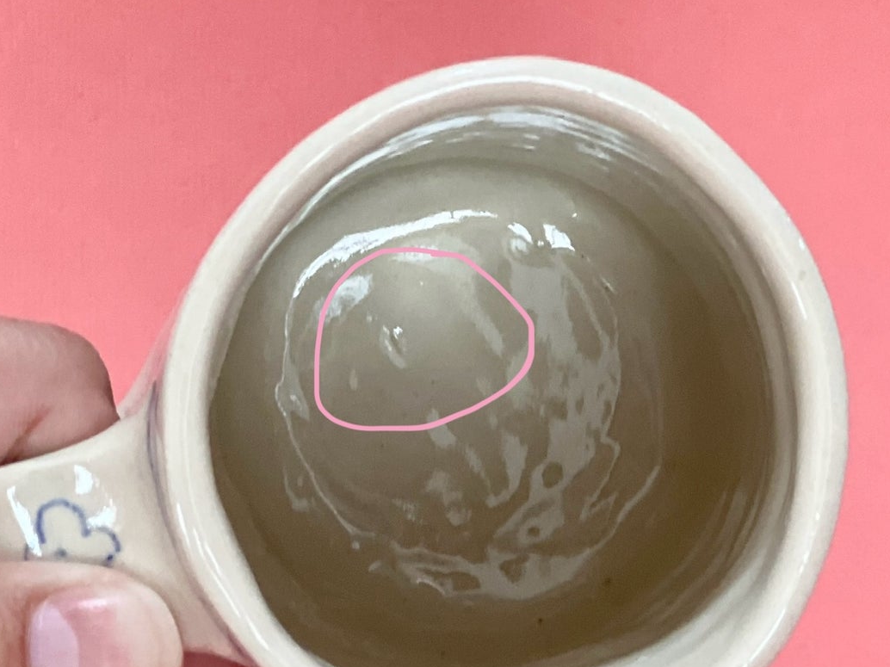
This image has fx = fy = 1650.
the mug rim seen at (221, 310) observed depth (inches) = 8
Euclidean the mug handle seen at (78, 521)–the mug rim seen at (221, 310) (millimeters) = 35
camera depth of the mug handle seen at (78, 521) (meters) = 0.21
